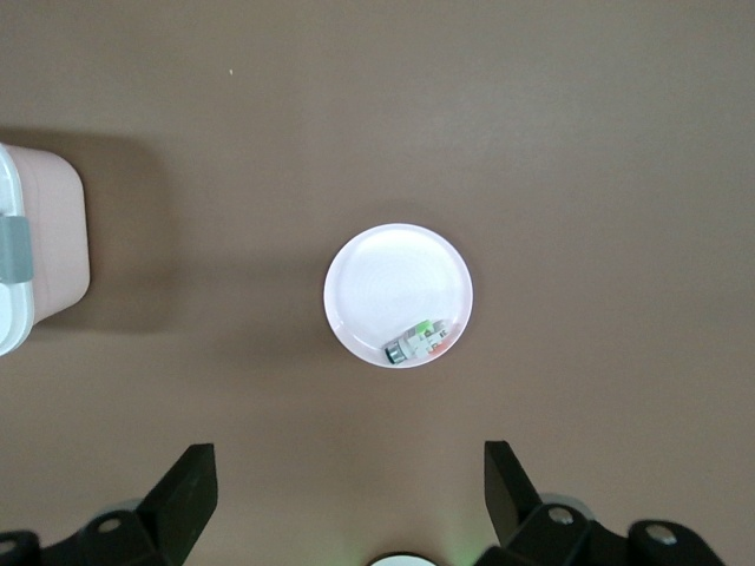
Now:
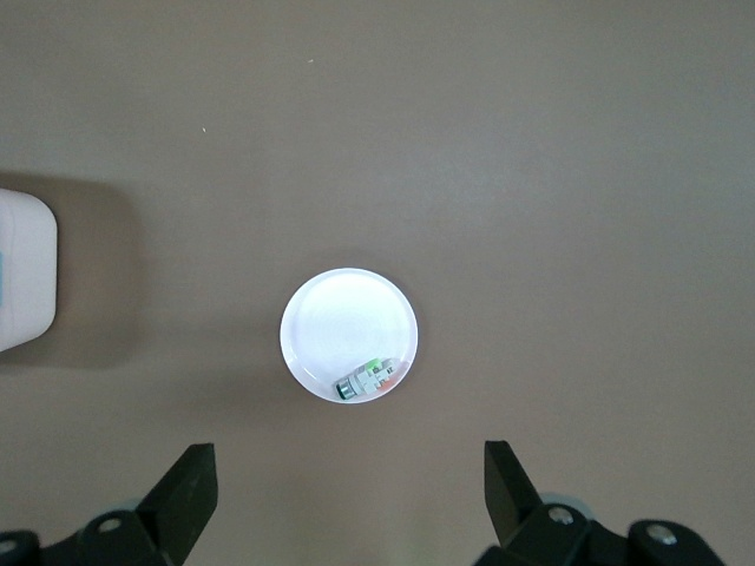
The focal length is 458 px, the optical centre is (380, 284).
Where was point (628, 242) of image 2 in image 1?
[715, 186]
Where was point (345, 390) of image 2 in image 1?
[394, 355]
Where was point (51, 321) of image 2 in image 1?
[87, 286]
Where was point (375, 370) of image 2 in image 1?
[427, 334]
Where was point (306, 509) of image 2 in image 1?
[355, 472]
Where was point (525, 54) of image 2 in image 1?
out of view
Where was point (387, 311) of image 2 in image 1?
[439, 270]
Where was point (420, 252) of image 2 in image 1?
[475, 204]
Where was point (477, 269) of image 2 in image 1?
[539, 221]
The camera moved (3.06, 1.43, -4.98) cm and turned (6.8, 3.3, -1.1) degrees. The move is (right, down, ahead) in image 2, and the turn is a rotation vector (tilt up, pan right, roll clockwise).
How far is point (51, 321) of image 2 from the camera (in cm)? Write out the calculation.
Match in image 1: (87, 286)
Lens distortion: small
With the camera's turn undone = (87, 286) rotated by (-6.8, -3.3, 1.1) degrees = (46, 336)
Shift in y = 336 - 321 = 15 px
Pixels from centre = 336 - 284 = 52 px
Depth = (focal length * move down - pixels from centre * move ahead) / shift = (458 * 1.43 - 52 * (-4.98)) / 15 = (654.94 - (-258.96)) / 15 = 913.9 / 15 = 60.9 cm
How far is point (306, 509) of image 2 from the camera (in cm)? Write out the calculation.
Match in image 1: (355, 472)
Lens distortion: small
With the camera's turn undone = (355, 472) rotated by (-6.8, -3.3, 1.1) degrees = (322, 539)
Shift in y = 539 - 509 = 30 px
Pixels from centre = 539 - 284 = 255 px
Depth = (focal length * move down - pixels from centre * move ahead) / shift = (458 * 1.43 - 255 * (-4.98)) / 30 = (654.94 - (-1269.9)) / 30 = 1924.84 / 30 = 64.2 cm
